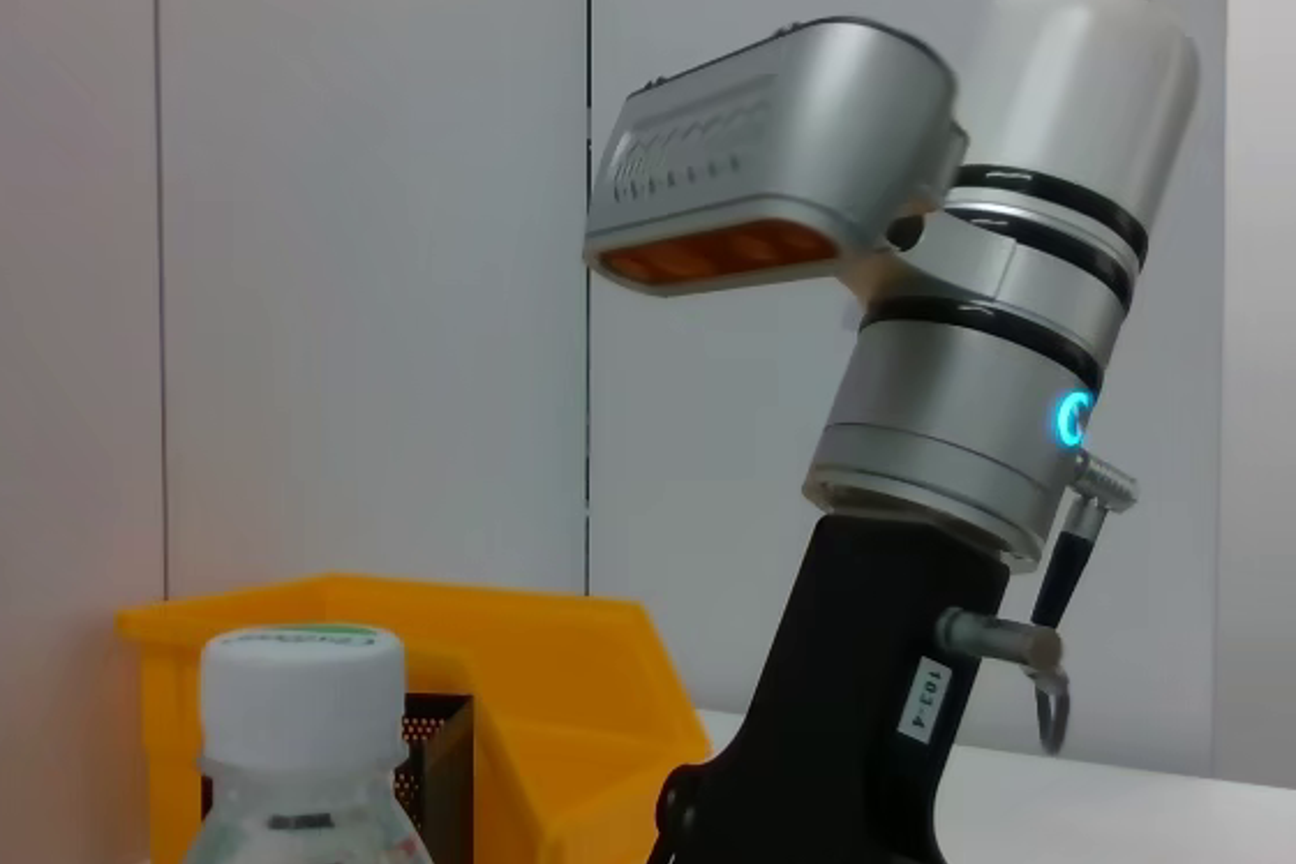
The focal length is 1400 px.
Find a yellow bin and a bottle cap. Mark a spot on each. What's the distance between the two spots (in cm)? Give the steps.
Yellow bin: at (585, 719), depth ≈ 63.2 cm
Bottle cap: at (303, 698), depth ≈ 20.7 cm
Difference in the image plane ≈ 10.1 cm
Depth difference = 63.2 − 20.7 = 42.5 cm
Distance = √(difference in the image plane² + depth difference²) = √(10.1² + 42.5²) = 43.7 cm
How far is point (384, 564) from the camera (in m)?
0.797
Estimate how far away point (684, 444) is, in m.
0.958
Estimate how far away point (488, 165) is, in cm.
87.4
